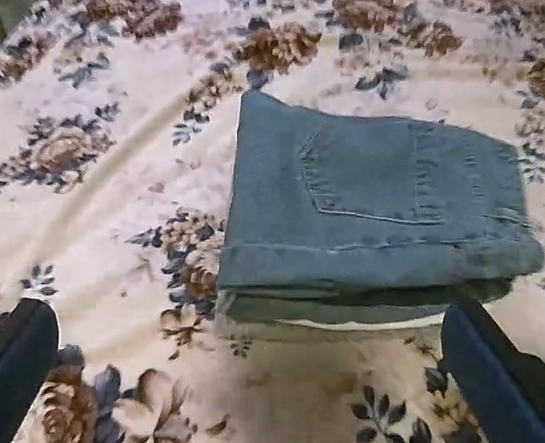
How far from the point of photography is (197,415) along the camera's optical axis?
0.502 meters

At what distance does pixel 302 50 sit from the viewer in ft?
2.795

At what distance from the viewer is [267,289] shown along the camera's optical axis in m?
0.427

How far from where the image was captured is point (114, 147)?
2.325ft

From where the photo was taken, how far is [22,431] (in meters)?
0.474

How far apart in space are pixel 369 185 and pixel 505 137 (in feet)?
1.371

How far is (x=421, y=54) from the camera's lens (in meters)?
0.844

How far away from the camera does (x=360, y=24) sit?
89.8 cm

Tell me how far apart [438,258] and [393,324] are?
119 mm

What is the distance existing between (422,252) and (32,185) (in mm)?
568

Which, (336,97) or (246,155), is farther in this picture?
(336,97)

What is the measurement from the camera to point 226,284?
41.4 centimetres

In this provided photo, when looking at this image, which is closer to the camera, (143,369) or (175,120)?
(143,369)

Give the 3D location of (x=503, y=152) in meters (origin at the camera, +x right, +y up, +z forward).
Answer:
(0.259, 0.071, 0.494)

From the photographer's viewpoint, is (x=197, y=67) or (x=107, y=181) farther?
(x=197, y=67)

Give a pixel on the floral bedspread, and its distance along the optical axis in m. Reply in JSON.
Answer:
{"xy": [165, 417], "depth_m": 0.499}

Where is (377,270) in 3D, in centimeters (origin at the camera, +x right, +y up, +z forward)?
(8.9, -4.2, 40.1)

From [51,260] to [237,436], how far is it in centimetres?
33.3
